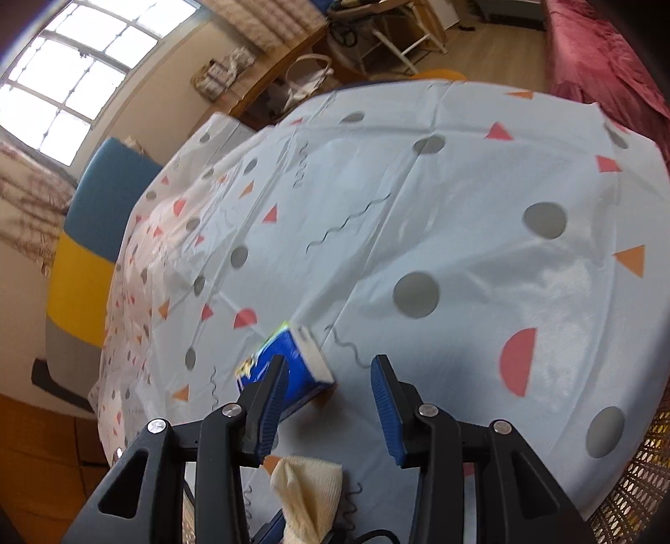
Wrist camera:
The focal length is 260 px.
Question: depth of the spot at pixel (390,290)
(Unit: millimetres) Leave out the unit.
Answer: 173

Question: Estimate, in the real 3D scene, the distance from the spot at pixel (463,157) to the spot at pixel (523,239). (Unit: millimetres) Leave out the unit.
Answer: 85

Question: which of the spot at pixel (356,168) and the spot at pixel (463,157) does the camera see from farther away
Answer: spot at pixel (356,168)

